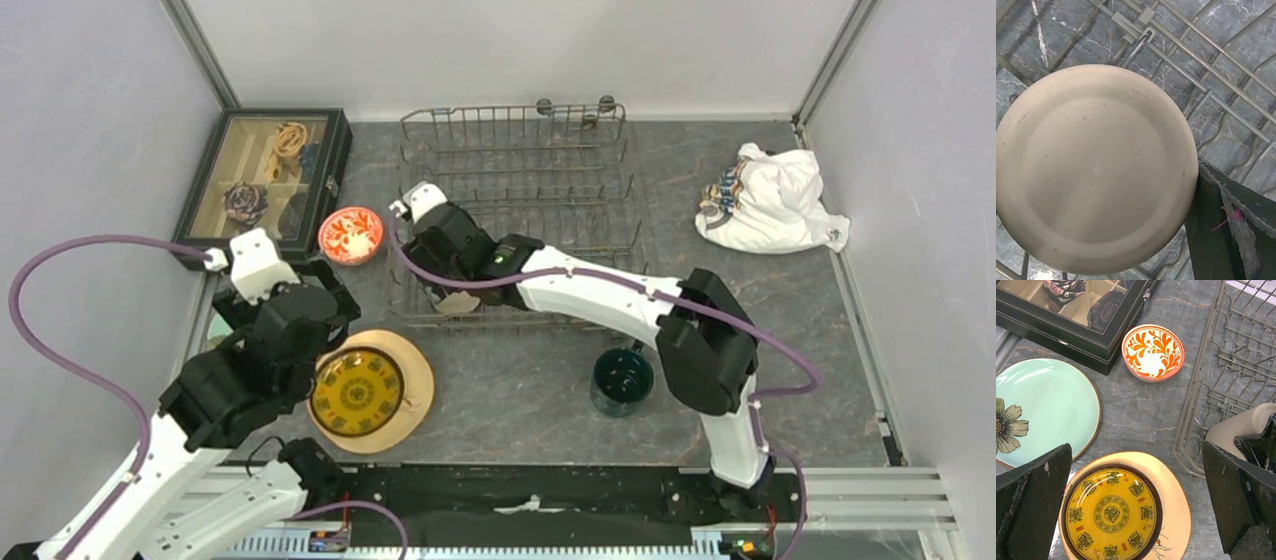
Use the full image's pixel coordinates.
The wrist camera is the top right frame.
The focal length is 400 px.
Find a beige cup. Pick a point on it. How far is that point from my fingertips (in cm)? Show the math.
Where the fingertips would meet: at (1091, 161), depth ≈ 14.9 cm
Beige cup: at (1093, 167), depth ≈ 11.4 cm
Forward = object depth - fingertip depth = 11.4 - 14.9 = -3.5 cm
Right of the fingertips ≈ 0.1 cm
Down from the fingertips ≈ -0.3 cm
Straight-line distance = √(forward² + right² + down²) = √((-3.5)² + 0.1² + (-0.3)²) = 3.5 cm
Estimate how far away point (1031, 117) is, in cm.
11.4
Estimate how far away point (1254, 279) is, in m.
0.079
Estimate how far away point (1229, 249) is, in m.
0.093
